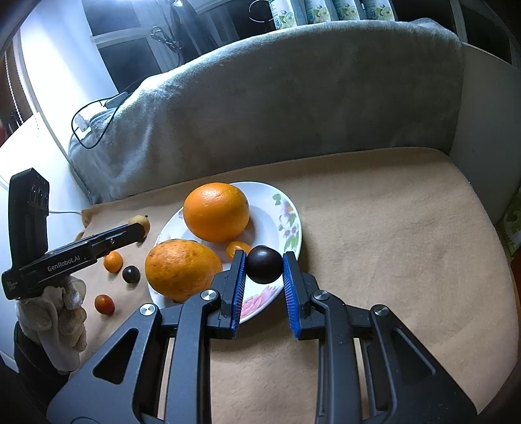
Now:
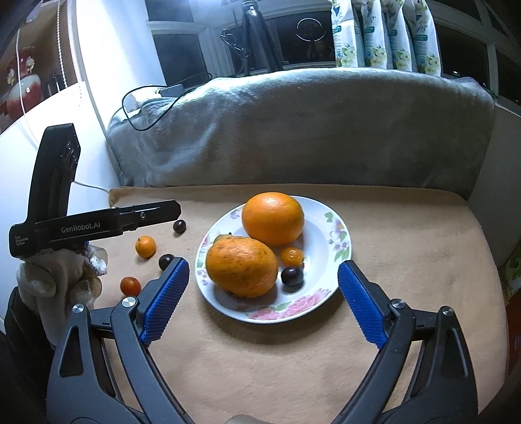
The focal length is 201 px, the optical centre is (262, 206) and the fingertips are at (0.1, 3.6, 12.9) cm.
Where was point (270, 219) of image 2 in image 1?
[205, 215]
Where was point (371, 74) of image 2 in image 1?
[300, 31]
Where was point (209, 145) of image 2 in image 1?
[150, 147]
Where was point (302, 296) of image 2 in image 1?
[249, 297]
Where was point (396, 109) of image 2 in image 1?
[338, 63]
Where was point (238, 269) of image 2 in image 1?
[167, 277]
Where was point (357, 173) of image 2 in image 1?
[311, 143]
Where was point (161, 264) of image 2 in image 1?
[125, 277]
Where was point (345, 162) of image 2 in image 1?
[294, 135]
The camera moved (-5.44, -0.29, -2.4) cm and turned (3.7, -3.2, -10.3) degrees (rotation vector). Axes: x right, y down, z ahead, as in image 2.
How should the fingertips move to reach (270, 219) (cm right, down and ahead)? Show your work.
In image 1: (205, 215)
Lens distortion: small
Corrected for the turn = (205, 215) rotated by (-3.7, 3.2, 10.3) degrees = (215, 219)
Disparity in x = 215 - 270 = -55 px
Pixels from centre = 215 - 262 = -47 px
Depth = (focal length * move right - pixels from centre * move ahead) / disparity = (201 * (-5.44) - (-47) * (-2.4)) / (-55) = (-1093.44 - 112.8) / (-55) = -1206.24 / (-55) = 21.9 cm
Right of the camera = (x - centre x) * depth / focal length = (270 - 262) * 21.9 / 201 = 0.9 cm
Down from the camera = (y - centre y) * depth / focal length = (219 - 206) * 21.9 / 201 = 1.4 cm
Offset = (right, down, depth) - fingertips = (0.9, 1.4, 21.9) - (0.1, 3.6, 12.9) = (0.8, -2.2, 9.0) cm
Would the fingertips close on that exact spot? no
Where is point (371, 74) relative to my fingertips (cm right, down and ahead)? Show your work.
In image 1: (300, 31)
Lens distortion: too large to triangulate
Estimated depth: about 18.4 cm
Right of the camera: about 13.7 cm
Down from the camera: about -16.4 cm
Offset = (right, down, depth) - fingertips = (13.7, -16.4, 18.4) - (0.1, 3.6, 12.9) = (13.6, -20.0, 5.5) cm
Would the fingertips close on that exact spot? no
